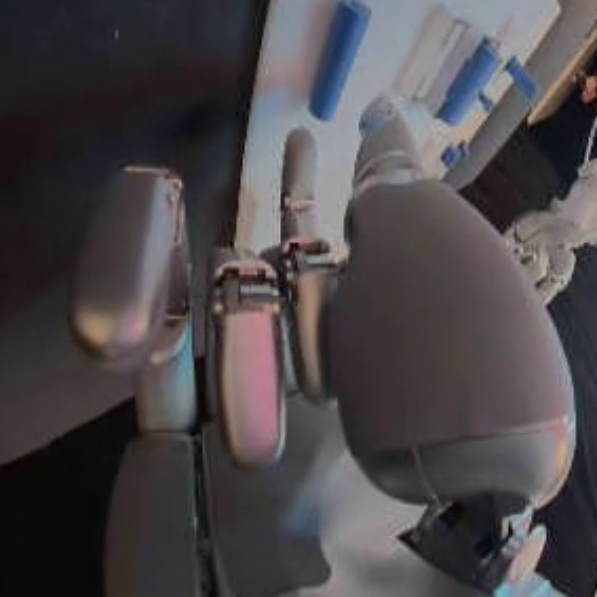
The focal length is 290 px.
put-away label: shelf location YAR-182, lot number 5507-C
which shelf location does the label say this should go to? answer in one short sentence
it should go to shelf location YAR-182.
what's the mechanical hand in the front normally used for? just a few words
gripping and moving things
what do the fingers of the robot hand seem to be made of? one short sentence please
they look like metal or hard plastic.
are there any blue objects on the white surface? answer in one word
yes
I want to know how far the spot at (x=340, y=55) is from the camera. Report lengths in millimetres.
100mm.
